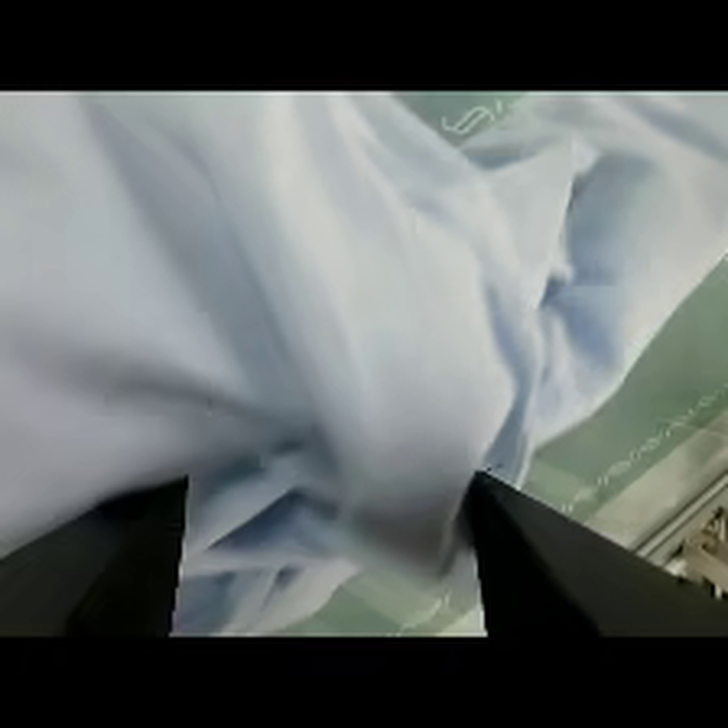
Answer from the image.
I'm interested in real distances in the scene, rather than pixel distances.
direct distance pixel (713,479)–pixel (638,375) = 15.3 centimeters
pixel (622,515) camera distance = 48.3 centimeters
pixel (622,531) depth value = 48.9 centimeters
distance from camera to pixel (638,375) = 45.8 centimeters
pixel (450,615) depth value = 39.3 centimeters
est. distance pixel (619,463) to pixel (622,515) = 4.0 centimeters
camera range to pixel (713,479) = 55.6 centimeters
